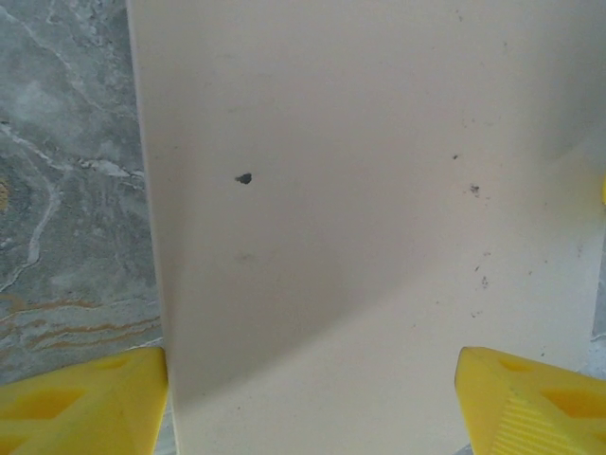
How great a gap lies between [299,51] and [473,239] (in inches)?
4.22

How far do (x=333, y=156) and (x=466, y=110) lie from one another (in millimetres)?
63

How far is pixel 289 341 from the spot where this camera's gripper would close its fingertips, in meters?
0.036

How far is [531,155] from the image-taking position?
171 mm

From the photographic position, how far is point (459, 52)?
0.140 metres

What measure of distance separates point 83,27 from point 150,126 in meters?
0.026

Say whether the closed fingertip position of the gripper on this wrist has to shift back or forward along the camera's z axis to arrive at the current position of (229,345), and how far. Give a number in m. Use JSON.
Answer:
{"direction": "forward", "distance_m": 0.025}

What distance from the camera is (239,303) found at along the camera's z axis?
0.118m

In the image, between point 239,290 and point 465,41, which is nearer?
point 239,290

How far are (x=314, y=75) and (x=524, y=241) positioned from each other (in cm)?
13.2

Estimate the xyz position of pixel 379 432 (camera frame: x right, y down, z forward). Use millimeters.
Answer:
(30, 86, 155)

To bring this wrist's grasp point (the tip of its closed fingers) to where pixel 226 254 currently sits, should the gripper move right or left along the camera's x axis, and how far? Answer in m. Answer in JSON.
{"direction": "left", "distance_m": 0.026}

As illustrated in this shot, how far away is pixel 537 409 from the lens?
0.061 meters

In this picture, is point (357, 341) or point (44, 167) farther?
point (357, 341)

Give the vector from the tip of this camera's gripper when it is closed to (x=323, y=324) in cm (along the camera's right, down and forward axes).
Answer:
(0.4, 0.0, 4.0)

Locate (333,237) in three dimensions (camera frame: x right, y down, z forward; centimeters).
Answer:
(0.9, 0.3, 12.9)

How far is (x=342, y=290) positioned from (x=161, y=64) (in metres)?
0.091

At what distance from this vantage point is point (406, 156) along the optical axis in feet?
0.450

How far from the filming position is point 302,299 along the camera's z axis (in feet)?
0.418

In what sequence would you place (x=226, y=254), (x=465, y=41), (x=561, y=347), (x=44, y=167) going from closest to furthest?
1. (x=44, y=167)
2. (x=226, y=254)
3. (x=465, y=41)
4. (x=561, y=347)

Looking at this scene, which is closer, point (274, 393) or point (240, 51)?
point (240, 51)

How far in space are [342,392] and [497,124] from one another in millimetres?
127

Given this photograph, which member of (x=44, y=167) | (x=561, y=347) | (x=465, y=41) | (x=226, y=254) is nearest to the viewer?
(x=44, y=167)

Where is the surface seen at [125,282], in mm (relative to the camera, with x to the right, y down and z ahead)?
(-50, 15, 101)

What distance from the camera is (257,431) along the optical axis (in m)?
0.128

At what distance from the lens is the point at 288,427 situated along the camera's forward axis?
13.4 cm

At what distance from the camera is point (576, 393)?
0.069m
